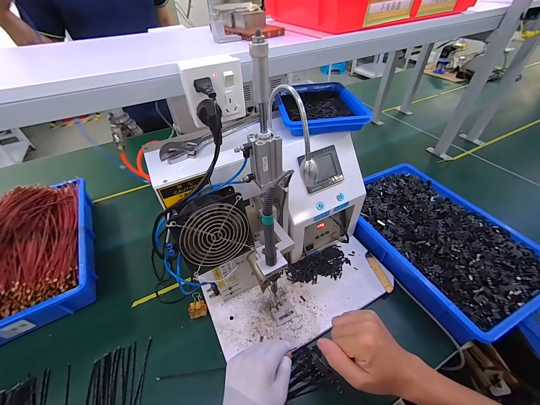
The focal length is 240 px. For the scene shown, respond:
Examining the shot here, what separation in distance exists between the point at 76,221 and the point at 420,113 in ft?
4.728

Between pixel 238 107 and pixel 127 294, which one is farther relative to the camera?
pixel 127 294

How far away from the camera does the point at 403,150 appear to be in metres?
1.013

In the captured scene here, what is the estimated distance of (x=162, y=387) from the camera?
42.1 cm

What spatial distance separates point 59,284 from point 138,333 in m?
0.192

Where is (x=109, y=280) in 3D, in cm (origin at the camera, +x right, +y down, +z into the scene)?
(-39.9, 19.3, 58.5)

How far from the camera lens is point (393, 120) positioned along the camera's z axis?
3.645ft

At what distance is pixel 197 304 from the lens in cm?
51.3

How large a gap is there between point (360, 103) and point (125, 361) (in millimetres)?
689

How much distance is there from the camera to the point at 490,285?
453 millimetres

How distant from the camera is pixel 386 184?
2.205ft

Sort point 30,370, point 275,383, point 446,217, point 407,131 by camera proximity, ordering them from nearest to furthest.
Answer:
point 275,383 < point 30,370 < point 446,217 < point 407,131

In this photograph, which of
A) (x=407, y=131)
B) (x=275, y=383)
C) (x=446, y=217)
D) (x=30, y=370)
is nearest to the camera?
(x=275, y=383)

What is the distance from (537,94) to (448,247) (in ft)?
6.361

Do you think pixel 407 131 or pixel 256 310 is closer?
pixel 256 310

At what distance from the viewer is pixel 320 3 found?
0.436 meters

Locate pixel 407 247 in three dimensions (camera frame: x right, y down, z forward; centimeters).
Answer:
(32.0, 10.5, 54.9)

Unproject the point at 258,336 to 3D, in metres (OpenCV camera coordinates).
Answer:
(-0.022, 0.260, 0.458)

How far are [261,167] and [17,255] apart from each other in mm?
561

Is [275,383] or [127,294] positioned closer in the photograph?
[275,383]

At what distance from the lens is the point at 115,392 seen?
0.415 meters

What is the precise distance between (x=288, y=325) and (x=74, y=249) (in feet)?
1.702

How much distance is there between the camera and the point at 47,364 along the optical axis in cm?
45.8
